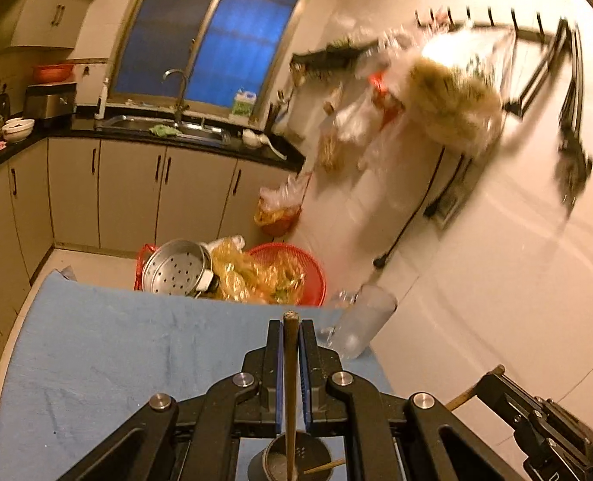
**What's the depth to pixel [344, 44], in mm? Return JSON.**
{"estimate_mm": 843}

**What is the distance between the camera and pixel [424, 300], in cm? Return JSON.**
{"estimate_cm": 56.7}

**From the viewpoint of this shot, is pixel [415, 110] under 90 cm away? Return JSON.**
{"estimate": true}

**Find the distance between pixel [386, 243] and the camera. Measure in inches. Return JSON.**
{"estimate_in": 28.6}

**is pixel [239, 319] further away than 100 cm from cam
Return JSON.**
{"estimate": false}

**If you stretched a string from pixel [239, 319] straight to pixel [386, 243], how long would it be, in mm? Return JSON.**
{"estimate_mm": 462}

